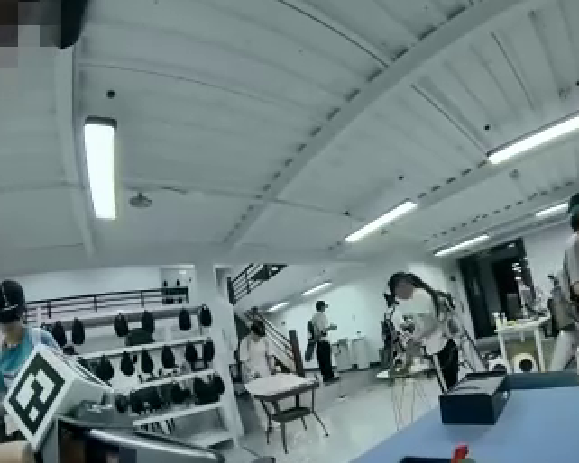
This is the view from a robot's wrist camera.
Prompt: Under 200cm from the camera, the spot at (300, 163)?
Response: no

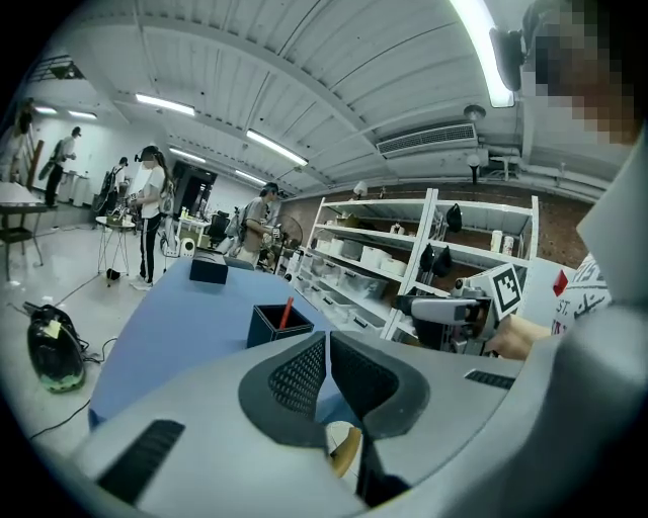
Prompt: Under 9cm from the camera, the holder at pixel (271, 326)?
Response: no

